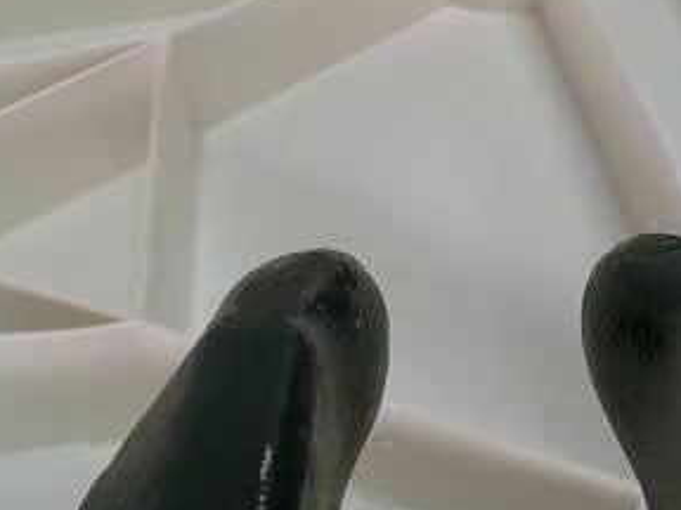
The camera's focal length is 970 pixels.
In this picture, how far from the camera is pixel (346, 265)? Answer in inches. Digits only.
Answer: 3.7
How far from the camera would you say pixel (478, 34) is? Answer in inches. Digits only.
Answer: 8.7
Estimate the real-world distance between pixel (528, 76) and pixel (663, 378). Answer in inches. Digits only.
Answer: 5.4
Give the depth of pixel (663, 378) relative to the camera. Answer in inches. Digits only.
Answer: 3.1
Tell me how far it is between pixel (523, 36) and pixel (478, 34). Answer in inches. Digits only.
Answer: 0.4
